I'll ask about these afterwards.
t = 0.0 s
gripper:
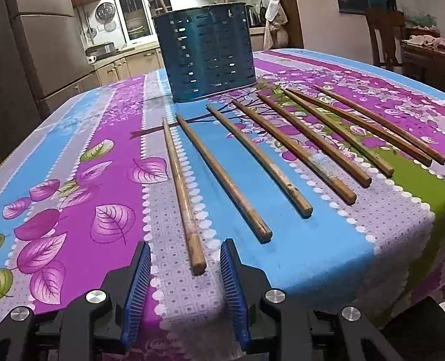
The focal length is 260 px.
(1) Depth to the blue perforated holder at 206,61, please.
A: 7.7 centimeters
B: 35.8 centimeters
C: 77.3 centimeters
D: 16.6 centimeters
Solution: B
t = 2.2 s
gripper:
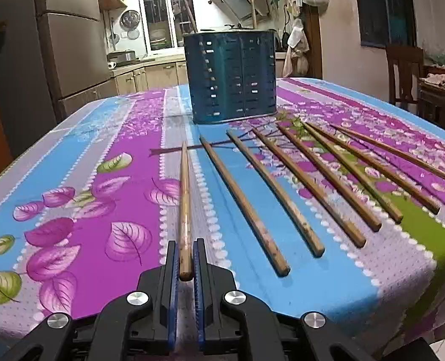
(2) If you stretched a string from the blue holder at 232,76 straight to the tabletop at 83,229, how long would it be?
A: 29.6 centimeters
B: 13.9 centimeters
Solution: A
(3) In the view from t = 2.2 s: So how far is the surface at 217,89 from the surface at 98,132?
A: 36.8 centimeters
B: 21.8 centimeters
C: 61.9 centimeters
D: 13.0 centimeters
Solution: B
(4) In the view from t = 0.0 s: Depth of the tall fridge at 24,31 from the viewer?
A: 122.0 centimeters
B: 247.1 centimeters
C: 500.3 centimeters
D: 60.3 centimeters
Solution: D
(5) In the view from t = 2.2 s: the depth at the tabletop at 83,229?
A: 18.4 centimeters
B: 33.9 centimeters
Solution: A
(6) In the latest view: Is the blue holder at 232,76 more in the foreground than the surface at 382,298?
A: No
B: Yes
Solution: A
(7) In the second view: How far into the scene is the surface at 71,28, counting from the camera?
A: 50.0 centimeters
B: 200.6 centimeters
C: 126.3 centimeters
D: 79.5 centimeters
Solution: D
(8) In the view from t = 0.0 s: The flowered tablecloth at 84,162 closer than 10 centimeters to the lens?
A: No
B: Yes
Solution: A
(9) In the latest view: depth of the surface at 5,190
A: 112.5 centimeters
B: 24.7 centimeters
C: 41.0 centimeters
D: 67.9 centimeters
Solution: B
